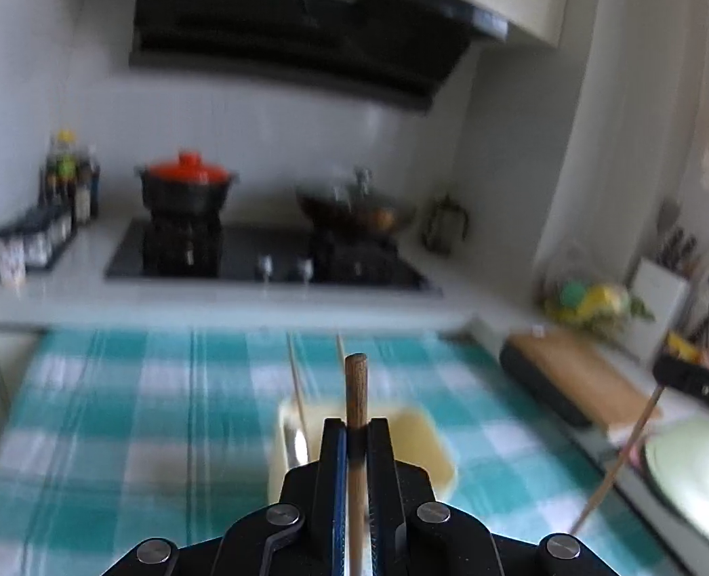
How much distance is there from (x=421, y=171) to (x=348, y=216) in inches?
21.86

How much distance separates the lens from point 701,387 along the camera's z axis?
0.567ft

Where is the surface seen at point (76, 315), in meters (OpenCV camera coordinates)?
(-0.482, 0.037, 0.611)

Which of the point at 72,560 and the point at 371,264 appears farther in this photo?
the point at 371,264

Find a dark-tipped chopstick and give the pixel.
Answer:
(356, 486)

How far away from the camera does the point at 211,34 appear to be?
0.861 metres

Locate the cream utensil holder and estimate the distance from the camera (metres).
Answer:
(423,439), 0.417 metres

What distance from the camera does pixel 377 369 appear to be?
729 mm

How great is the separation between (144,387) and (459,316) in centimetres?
65.2

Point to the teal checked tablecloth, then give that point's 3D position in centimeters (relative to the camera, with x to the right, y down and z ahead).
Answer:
(118, 419), at (-31.2, 16.7, 47.0)

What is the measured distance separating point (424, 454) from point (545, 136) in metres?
0.947

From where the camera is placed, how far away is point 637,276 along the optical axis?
2.993ft

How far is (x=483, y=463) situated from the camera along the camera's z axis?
0.548 metres

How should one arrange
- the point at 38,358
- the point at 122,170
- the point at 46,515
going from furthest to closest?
1. the point at 122,170
2. the point at 38,358
3. the point at 46,515

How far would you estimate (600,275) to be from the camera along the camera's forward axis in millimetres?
941

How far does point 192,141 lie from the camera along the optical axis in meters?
1.083

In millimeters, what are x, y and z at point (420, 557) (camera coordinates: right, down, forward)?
(12, 50, 65)

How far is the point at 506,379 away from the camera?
2.588ft

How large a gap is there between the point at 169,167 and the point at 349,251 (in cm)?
46.9

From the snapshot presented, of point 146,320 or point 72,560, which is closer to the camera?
point 72,560
